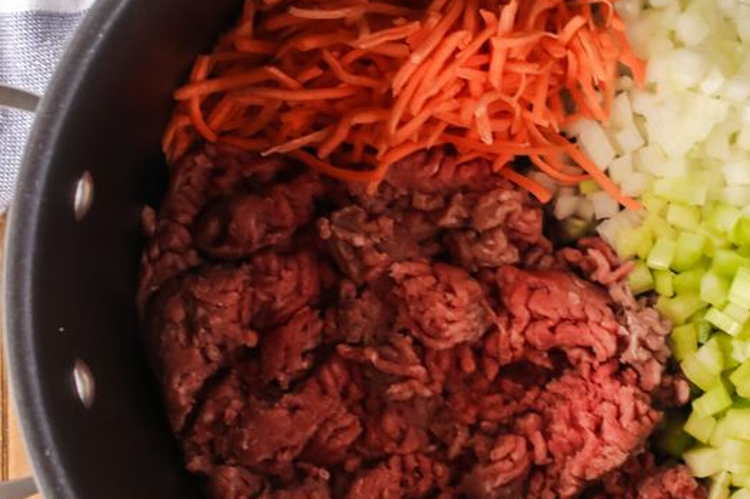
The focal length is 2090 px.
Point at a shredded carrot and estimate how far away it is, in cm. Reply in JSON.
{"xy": [421, 47], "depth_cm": 64.9}
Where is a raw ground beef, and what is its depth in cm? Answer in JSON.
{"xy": [424, 402], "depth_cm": 65.0}
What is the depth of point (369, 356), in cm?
65.0
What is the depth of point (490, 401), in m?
0.654
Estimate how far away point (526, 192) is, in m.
0.666
